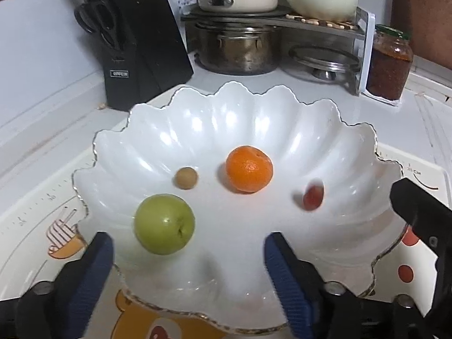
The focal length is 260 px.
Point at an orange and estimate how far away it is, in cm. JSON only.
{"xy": [247, 165], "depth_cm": 24.1}
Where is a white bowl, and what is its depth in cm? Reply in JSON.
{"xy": [216, 280], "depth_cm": 19.4}
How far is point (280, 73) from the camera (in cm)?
53.3
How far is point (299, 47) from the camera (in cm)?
52.7
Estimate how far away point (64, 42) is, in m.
0.377
